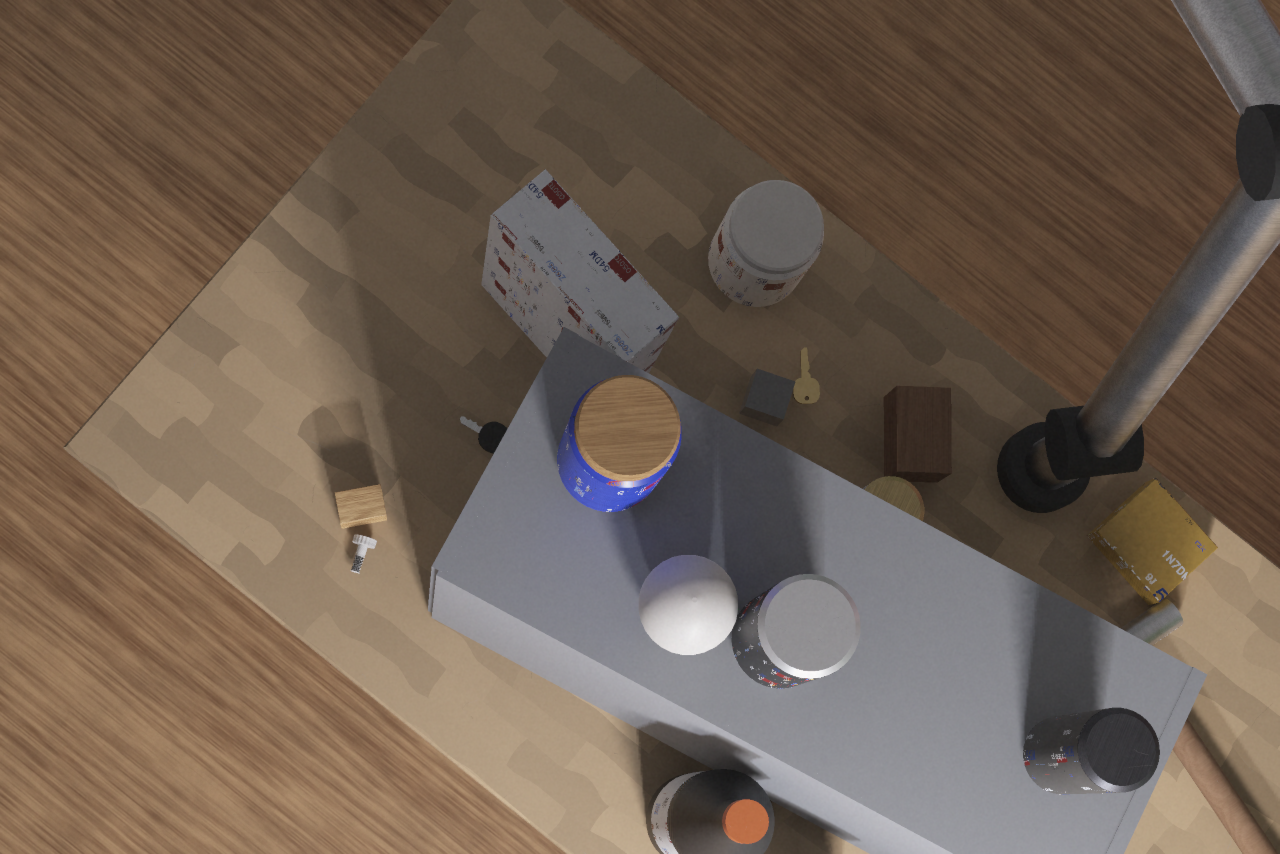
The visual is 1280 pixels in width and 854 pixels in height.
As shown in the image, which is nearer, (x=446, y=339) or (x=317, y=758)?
(x=446, y=339)

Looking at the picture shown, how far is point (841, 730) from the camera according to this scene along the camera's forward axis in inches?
58.79

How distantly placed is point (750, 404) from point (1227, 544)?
0.434m

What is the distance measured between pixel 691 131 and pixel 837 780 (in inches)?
25.70

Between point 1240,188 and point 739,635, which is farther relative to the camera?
point 739,635

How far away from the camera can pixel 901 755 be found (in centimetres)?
149.5

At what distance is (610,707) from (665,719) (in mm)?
140

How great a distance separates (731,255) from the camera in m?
1.781

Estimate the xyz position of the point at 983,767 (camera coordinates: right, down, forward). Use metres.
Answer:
(0.235, 0.233, 1.499)

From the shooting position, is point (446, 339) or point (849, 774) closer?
point (849, 774)

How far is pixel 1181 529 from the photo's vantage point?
6.084 ft

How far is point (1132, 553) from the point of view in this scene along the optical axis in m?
1.846

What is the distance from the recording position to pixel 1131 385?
1.583 m

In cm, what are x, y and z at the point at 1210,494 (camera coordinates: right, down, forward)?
(65.8, 7.8, 252.7)

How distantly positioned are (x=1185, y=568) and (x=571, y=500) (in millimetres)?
618

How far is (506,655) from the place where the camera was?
1.785m

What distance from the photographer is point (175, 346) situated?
1.823m

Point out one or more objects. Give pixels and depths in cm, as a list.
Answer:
- can [796,631]: 137.8 cm
